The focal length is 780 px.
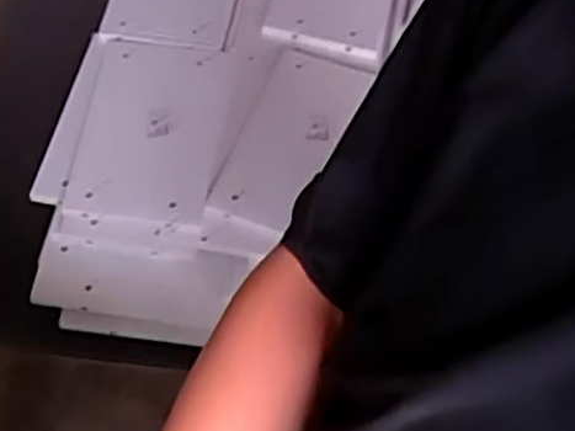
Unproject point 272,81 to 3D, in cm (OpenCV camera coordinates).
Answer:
(-2.7, -22.8, 133.3)

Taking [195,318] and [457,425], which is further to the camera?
[195,318]

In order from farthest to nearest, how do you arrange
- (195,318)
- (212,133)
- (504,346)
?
(212,133)
(195,318)
(504,346)

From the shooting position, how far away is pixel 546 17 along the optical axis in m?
0.262

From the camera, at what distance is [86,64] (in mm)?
1371

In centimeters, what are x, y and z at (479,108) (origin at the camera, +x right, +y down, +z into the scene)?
(6.6, -3.7, 28.4)

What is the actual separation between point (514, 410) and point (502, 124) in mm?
95

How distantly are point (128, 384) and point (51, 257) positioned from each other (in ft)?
2.245

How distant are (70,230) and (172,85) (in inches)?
12.96

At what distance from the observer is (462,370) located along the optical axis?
0.900ft

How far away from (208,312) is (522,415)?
0.985 metres

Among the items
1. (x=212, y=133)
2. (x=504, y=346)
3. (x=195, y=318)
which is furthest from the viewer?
(x=212, y=133)

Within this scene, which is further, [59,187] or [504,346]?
[59,187]

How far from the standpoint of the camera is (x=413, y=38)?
0.351m

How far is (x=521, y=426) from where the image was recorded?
0.854 feet

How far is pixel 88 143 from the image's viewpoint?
4.118 feet

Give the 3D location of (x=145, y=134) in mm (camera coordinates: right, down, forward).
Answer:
(-239, -137, 1293)

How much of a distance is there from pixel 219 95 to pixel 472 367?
1.158 metres

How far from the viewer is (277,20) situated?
140.3 cm

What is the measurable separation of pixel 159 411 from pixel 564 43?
68.86 inches

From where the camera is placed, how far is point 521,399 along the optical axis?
0.847 ft

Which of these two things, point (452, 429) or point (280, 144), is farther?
point (280, 144)

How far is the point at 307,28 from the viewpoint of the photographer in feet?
4.625
